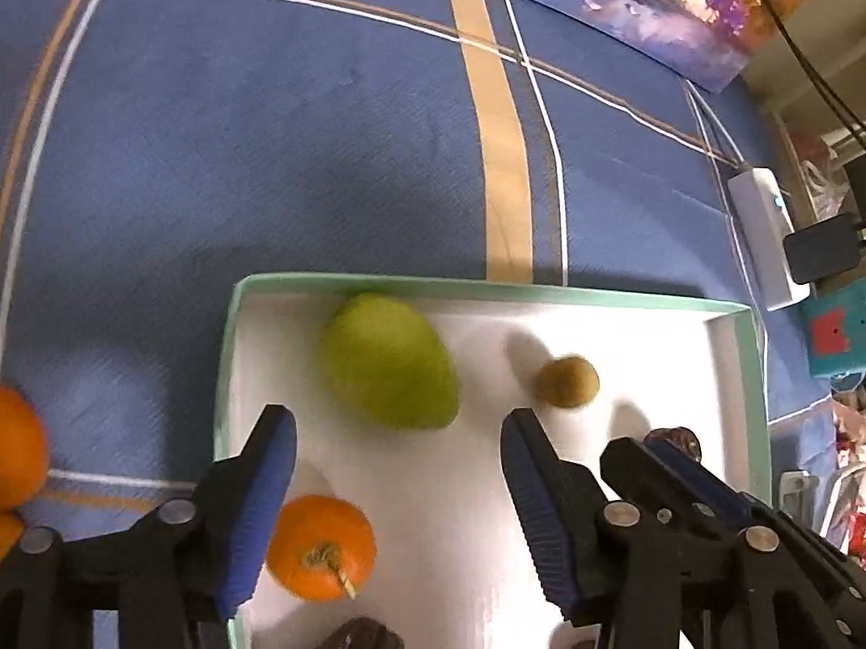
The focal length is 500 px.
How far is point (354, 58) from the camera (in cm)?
21.8
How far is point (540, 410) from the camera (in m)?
0.204
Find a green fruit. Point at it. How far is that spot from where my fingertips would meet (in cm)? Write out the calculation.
Where the fingertips would meet: at (391, 414), depth: about 13.1 cm
Green fruit: at (387, 364), depth: about 14.9 cm
Forward = object depth - fingertip depth = 14.9 - 13.1 = 1.8 cm
Right of the fingertips: about -0.1 cm
Down from the fingertips: about -1.1 cm
Total distance = sqrt(forward^2 + right^2 + down^2) = sqrt(1.8^2 + (-0.1)^2 + (-1.1)^2) = 2.1 cm
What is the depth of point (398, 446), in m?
0.176
